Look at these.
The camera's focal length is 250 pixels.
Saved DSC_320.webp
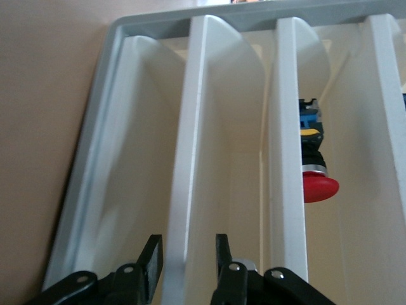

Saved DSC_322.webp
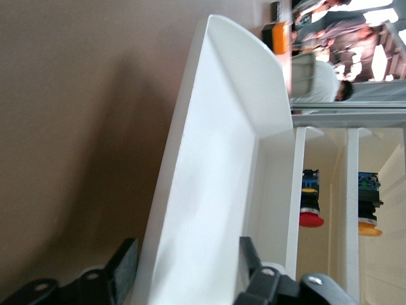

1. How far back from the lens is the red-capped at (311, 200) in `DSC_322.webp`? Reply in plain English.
33.7 cm or so.
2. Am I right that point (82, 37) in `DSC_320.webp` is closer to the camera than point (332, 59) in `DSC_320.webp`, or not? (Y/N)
Y
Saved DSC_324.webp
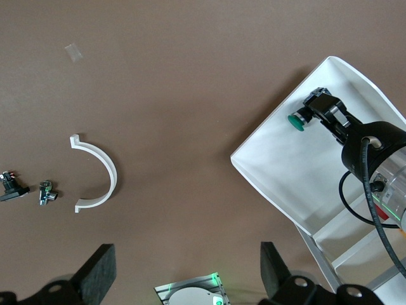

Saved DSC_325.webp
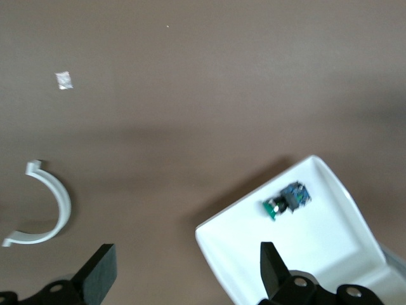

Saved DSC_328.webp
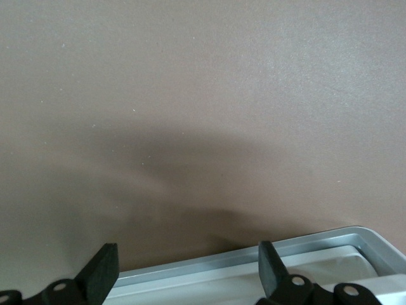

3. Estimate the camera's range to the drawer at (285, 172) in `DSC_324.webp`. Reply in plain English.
Somewhere near 50.4 cm.
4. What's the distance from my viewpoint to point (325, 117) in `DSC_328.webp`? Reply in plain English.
Point (325, 117) in `DSC_328.webp` sits about 18.3 cm away.
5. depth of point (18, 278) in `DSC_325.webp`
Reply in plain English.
Roughly 54.4 cm from the viewpoint.
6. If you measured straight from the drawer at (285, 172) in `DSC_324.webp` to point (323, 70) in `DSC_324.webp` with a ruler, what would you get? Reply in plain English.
Straight line: 20.3 cm.
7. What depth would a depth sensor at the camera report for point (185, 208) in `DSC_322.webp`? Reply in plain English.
21.4 cm, roughly.
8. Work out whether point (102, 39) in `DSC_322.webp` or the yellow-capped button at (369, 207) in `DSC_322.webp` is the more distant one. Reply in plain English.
The yellow-capped button at (369, 207) in `DSC_322.webp`.
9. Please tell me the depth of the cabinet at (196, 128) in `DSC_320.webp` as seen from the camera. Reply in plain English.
The camera is 16.7 cm from the cabinet at (196, 128) in `DSC_320.webp`.
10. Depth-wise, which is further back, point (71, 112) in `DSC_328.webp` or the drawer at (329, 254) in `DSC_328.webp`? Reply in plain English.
My answer is point (71, 112) in `DSC_328.webp`.
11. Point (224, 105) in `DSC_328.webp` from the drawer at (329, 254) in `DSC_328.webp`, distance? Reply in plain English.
~13.7 cm
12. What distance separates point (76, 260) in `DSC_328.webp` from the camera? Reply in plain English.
Point (76, 260) in `DSC_328.webp` sits about 24.3 cm away.
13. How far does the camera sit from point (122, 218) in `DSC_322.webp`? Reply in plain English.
24.9 cm or so.
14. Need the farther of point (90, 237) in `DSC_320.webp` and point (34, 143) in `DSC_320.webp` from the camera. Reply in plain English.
point (90, 237) in `DSC_320.webp`
